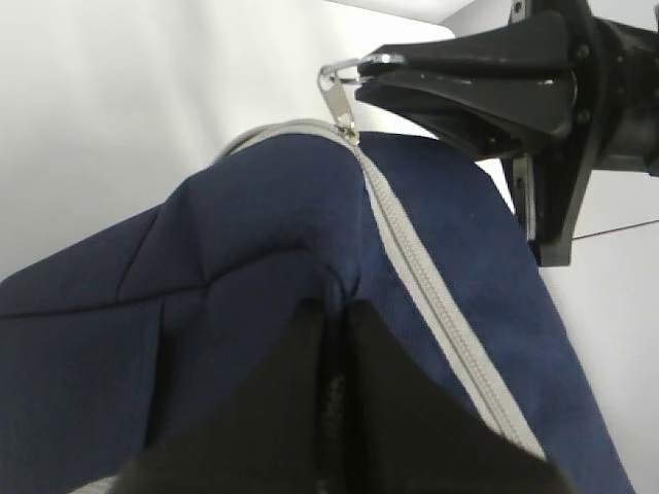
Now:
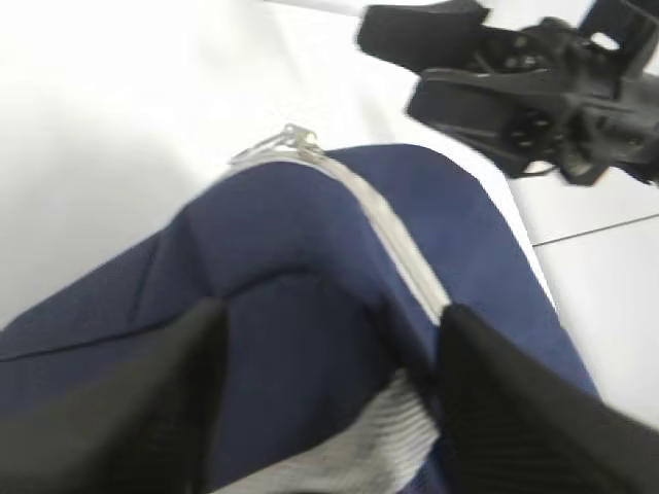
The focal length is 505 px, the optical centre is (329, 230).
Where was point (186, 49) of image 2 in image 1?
[171, 30]
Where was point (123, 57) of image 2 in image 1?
[103, 35]
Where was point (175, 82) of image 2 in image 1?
[158, 64]
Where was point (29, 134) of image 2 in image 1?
[0, 112]
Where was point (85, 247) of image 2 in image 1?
[56, 231]
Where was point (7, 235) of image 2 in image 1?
out of view
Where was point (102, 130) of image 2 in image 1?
[78, 110]
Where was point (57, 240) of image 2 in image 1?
[25, 222]
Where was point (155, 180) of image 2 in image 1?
[133, 164]
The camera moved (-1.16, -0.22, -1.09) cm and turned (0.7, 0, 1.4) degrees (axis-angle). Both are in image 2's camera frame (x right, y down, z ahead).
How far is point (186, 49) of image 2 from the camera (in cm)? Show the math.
Match in image 1: (171, 30)
Lens distortion: small
Without the rotation = (171, 30) rotated by (-0.7, 0, -1.4) degrees = (167, 41)
Shift in x = 167 - 186 = -19 px
Pixels from centre = 167 - 329 = -162 px
Depth = (focal length × move right - pixels from centre × move ahead) / shift = (505 × (-1.16) - (-162) × (-1.09)) / (-19) = (-585.8 - 176.58) / (-19) = -762.38 / (-19) = 40.1 cm
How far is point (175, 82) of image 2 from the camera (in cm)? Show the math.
Match in image 1: (158, 64)
Lens distortion: small
Without the rotation = (158, 64) rotated by (-0.7, 0, -1.4) degrees = (155, 75)
Shift in x = 155 - 175 = -20 px
Pixels from centre = 155 - 329 = -174 px
Depth = (focal length × move right - pixels from centre × move ahead) / shift = (505 × (-1.16) - (-174) × (-1.09)) / (-20) = (-585.8 - 189.66) / (-20) = -775.46 / (-20) = 38.8 cm
